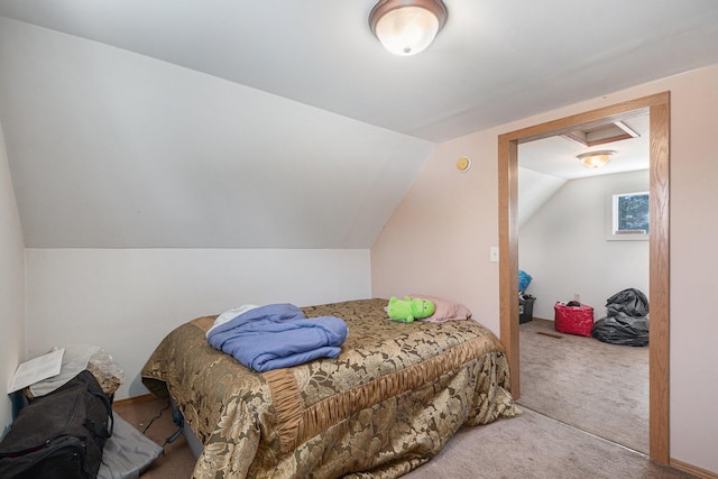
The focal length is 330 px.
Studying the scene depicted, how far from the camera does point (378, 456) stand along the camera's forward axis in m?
1.72

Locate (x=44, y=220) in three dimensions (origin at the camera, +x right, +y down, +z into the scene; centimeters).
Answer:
(-207, -13, 218)

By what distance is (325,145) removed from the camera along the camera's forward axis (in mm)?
2590

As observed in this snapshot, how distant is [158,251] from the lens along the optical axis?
106 inches

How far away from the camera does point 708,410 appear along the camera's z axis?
1752mm

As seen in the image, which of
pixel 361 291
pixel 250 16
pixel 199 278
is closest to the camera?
pixel 250 16

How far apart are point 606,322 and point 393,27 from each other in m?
4.53

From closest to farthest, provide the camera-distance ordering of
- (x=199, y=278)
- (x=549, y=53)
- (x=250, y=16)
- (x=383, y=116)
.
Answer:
1. (x=250, y=16)
2. (x=549, y=53)
3. (x=383, y=116)
4. (x=199, y=278)

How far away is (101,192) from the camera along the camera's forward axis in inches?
86.4

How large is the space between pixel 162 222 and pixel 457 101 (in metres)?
2.31

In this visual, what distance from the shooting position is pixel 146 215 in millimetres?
2436

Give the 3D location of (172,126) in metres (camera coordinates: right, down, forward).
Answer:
(-1.14, -0.69, 2.02)

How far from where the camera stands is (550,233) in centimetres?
513

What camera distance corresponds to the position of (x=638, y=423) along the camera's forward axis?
2.26 metres

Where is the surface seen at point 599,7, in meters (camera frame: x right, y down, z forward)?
(0.95, -0.92, 1.31)

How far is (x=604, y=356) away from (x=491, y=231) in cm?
234

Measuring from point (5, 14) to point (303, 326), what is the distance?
73.9 inches

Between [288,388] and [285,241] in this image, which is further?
[285,241]

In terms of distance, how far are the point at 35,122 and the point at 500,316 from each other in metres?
3.17

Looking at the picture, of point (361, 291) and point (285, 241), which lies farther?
point (361, 291)

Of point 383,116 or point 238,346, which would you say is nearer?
point 238,346

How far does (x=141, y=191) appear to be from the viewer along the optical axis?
2.29m

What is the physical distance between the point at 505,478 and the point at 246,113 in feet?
8.44
